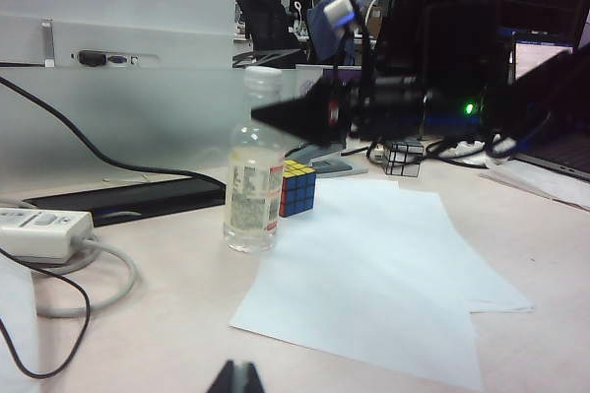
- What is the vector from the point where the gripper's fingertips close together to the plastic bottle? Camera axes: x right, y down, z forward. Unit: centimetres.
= (-1.9, -7.3, 37.4)
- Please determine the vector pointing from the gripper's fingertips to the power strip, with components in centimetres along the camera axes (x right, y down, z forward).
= (-22.0, 0.5, 32.8)
